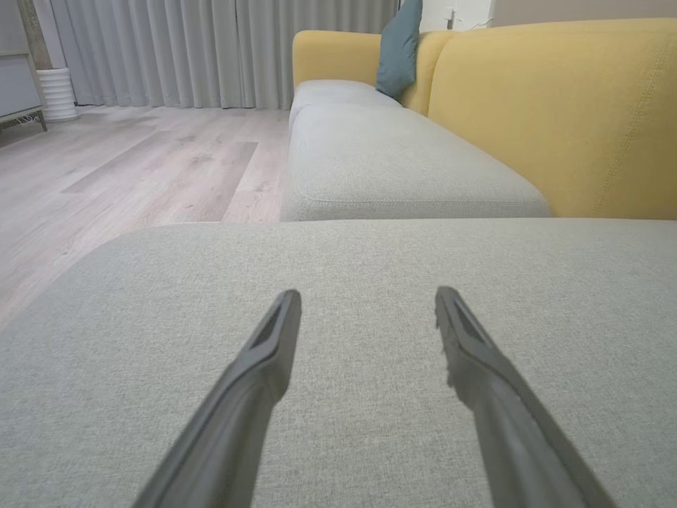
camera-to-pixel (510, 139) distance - 90.3 centimetres.
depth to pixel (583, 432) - 20.2 centimetres.
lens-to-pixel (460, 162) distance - 78.6 centimetres.
